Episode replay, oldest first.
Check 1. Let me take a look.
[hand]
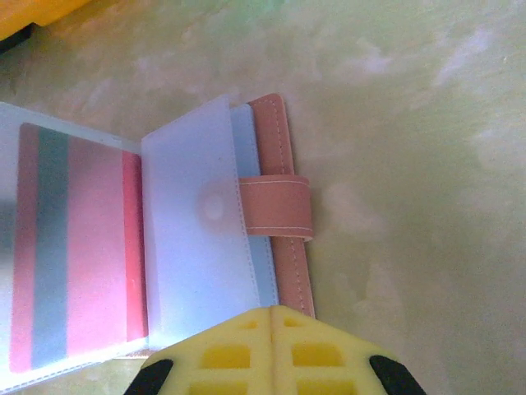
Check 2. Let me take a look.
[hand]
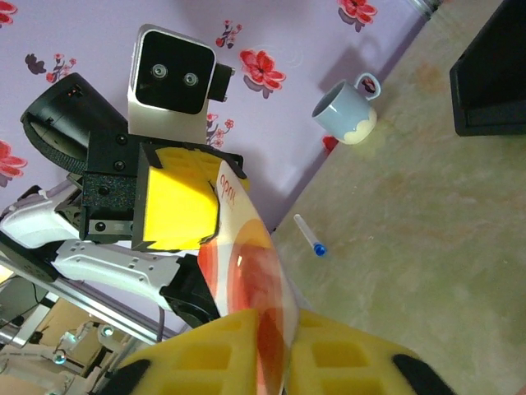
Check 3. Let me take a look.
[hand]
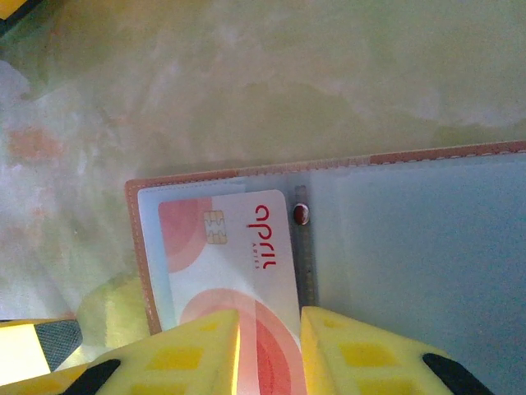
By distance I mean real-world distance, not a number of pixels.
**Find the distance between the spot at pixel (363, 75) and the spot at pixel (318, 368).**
My estimate is 74 mm.

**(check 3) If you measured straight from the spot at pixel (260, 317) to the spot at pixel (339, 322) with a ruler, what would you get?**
Best guess: 29 mm.

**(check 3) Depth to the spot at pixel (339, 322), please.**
79 mm from the camera.

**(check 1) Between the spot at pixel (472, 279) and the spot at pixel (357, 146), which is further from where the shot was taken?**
The spot at pixel (357, 146) is the farther one.

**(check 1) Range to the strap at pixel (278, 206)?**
It's 111 mm away.

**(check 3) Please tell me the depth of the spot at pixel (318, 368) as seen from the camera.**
The camera is 69 mm from the spot at pixel (318, 368).

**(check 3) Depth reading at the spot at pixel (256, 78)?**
The camera is 105 mm from the spot at pixel (256, 78).

